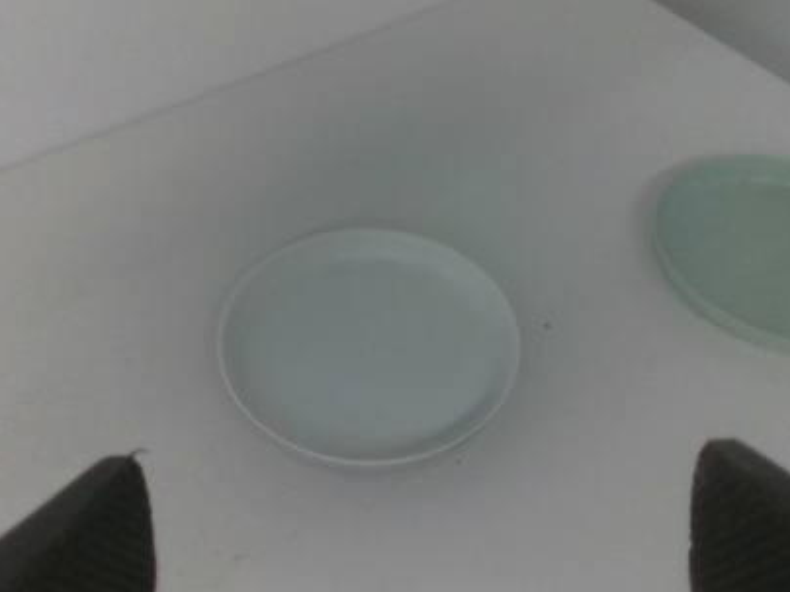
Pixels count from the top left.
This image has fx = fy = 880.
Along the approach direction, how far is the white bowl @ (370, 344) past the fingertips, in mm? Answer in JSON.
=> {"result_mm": 414}
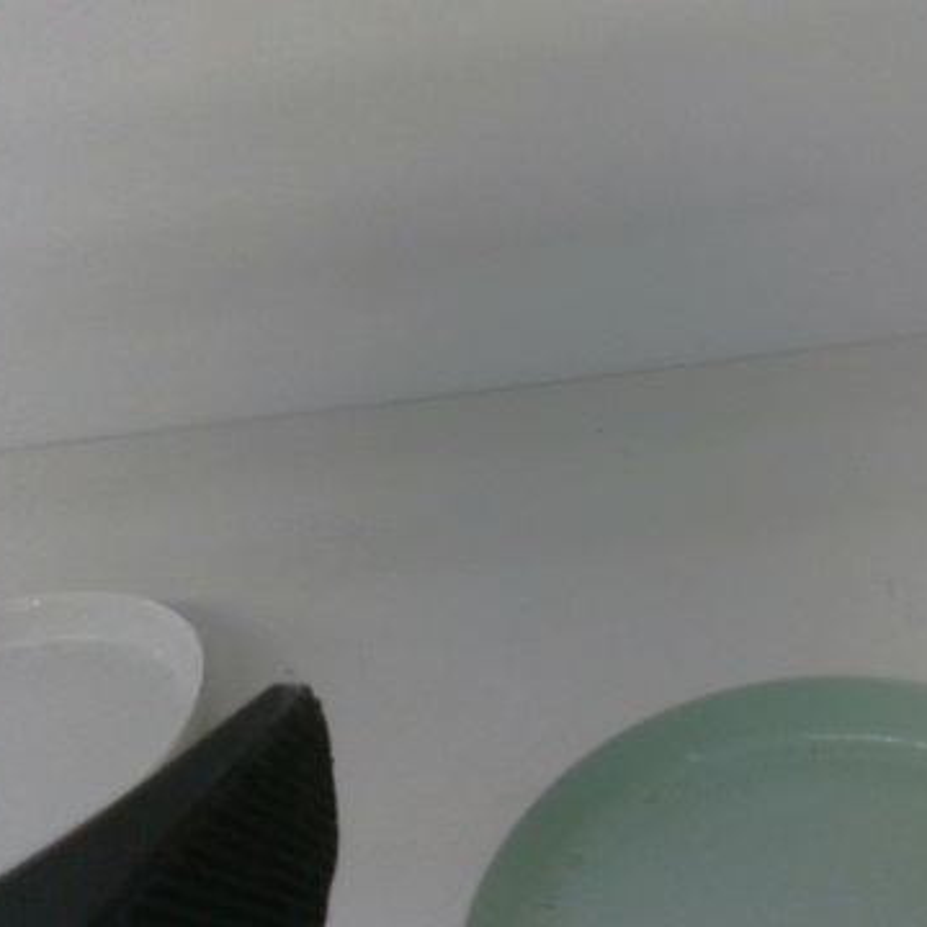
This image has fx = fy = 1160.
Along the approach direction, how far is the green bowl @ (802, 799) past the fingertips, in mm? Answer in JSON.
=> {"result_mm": 186}
